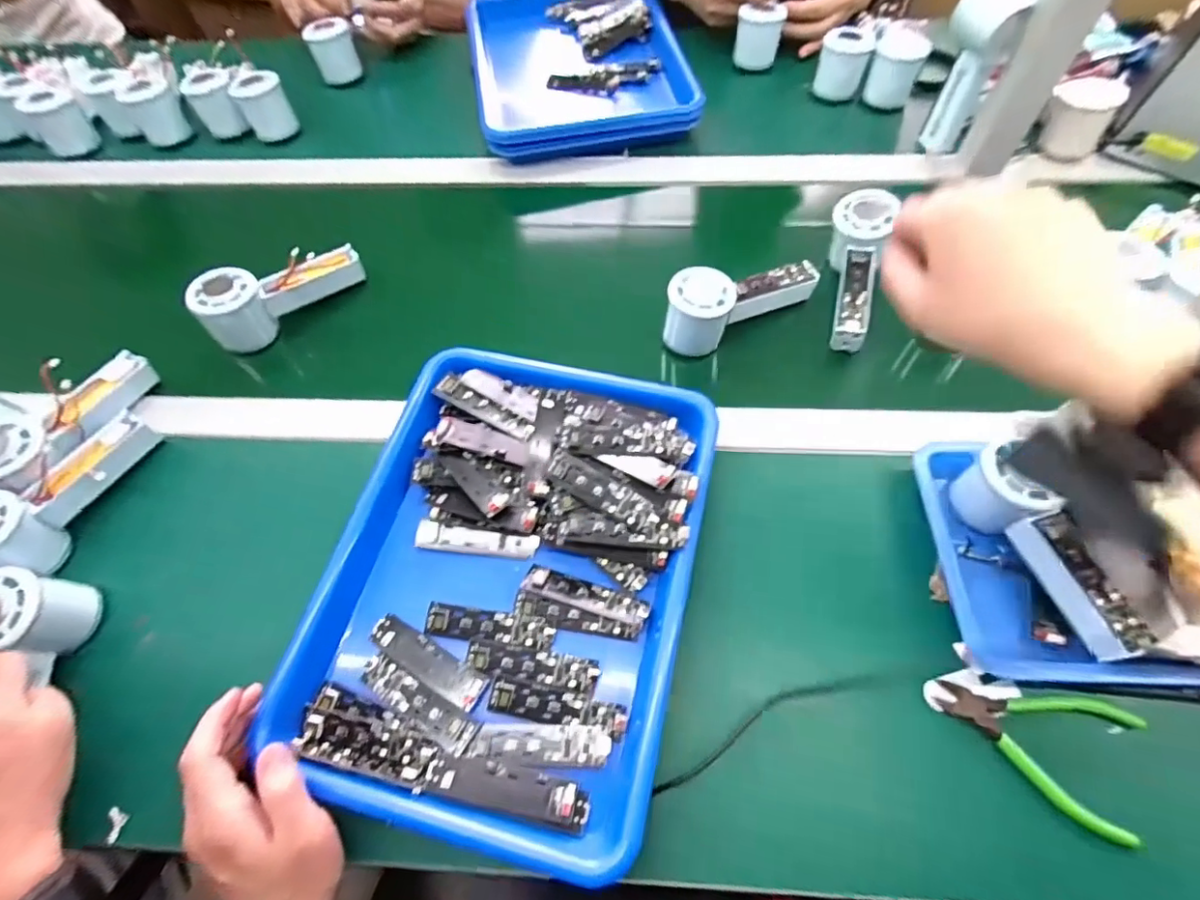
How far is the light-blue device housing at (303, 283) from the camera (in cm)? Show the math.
Edge pixels: (186, 308), (366, 274)
Actual size across the line of sight ~ 17.9 cm
Size in the image = sqrt((366 - 186)**2 + (308 - 274)**2) = 183 px
Focal length ~ 560 px
Depth = focal length * actual size / size in the image = 560 * 17.9 / 183 = 54.8 cm
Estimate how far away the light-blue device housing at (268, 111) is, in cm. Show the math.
Edge pixels: (242, 69), (275, 143)
Actual size across the line of sight ~ 10.2 cm
Size in the image = sqrt((275 - 242)**2 + (143 - 69)**2) = 81 px
Depth = focal length * actual size / size in the image = 560 * 10.2 / 81 = 70.5 cm
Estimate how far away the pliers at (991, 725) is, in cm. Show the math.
Edge pixels: (924, 684), (1141, 845)
Actual size across the line of sight ~ 17.1 cm
Size in the image = sqrt((1141 - 924)**2 + (845 - 684)**2) = 270 px
Depth = focal length * actual size / size in the image = 560 * 17.1 / 270 = 35.5 cm
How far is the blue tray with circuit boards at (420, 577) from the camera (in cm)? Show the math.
Edge pixels: (553, 365), (434, 840)
Actual size across the line of sight ~ 35.7 cm
Size in the image = sqrt((553 - 434)**2 + (840 - 365)**2) = 490 px
Depth = focal length * actual size / size in the image = 560 * 35.7 / 490 = 40.8 cm
